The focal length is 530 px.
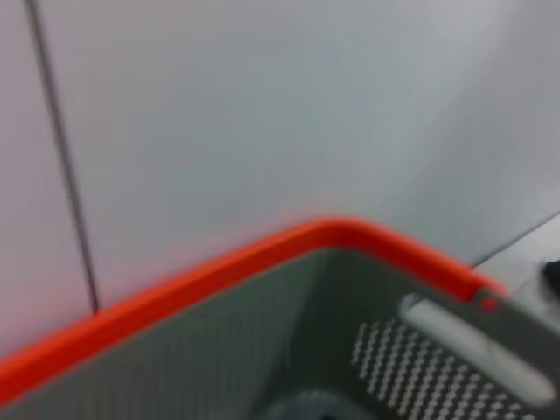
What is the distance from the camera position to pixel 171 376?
0.376m

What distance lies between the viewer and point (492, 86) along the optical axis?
519 millimetres

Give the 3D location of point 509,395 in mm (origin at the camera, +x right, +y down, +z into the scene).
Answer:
(158, 122, 361)

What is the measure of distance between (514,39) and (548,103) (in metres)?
0.149

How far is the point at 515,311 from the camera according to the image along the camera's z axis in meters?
0.337

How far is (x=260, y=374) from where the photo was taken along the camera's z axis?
453 mm

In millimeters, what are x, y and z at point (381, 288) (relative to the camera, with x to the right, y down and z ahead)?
(82, 58, 408)

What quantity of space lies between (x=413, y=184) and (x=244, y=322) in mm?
219

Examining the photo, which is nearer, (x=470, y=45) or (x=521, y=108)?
(x=470, y=45)

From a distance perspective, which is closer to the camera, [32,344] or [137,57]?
[137,57]

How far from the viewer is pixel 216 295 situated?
0.370 m

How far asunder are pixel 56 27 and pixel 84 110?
0.137 ft

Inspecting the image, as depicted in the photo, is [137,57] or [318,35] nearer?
[137,57]

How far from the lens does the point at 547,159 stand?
2.284ft

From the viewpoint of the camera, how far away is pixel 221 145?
1.103ft

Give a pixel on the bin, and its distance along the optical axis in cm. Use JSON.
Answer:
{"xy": [367, 350], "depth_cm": 44.2}

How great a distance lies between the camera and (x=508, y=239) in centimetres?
73.8

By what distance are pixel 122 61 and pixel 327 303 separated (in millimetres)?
259
